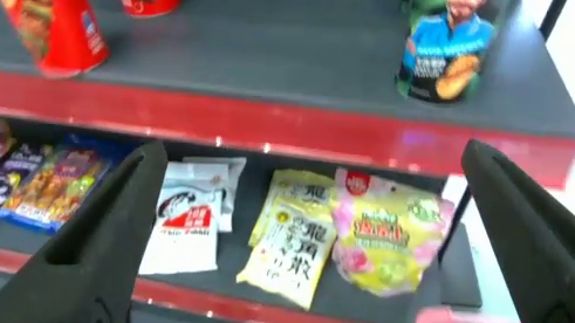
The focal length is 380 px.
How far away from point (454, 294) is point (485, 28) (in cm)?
107.2

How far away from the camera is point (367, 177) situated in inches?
21.93

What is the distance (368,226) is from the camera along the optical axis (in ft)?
1.86

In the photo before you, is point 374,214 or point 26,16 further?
point 374,214

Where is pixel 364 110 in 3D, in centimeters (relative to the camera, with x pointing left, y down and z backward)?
(-6.2, -4.1, -31.2)

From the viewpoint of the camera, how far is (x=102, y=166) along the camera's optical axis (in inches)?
31.75

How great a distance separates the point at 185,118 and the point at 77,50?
11.5 cm

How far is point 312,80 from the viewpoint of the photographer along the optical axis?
0.34m

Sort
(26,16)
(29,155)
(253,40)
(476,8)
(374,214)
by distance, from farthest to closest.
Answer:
(29,155)
(374,214)
(253,40)
(26,16)
(476,8)

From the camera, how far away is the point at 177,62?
0.37 metres

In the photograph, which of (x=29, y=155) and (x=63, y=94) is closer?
(x=63, y=94)

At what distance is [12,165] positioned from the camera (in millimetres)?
840

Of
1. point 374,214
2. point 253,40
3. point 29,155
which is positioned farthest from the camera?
point 29,155

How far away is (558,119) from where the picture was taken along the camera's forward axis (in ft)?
0.98

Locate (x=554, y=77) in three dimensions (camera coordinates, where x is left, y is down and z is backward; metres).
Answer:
(-0.235, -0.074, -0.340)

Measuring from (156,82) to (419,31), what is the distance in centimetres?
22.2

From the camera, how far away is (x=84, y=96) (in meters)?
0.35

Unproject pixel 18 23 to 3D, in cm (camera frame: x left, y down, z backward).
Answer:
(22.4, -11.5, -31.6)

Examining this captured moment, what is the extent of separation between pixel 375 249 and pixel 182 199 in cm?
36.2

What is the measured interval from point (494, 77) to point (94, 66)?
365 mm

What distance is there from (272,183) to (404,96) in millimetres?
484

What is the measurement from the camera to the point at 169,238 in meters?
0.68

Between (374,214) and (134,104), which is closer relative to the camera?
(134,104)
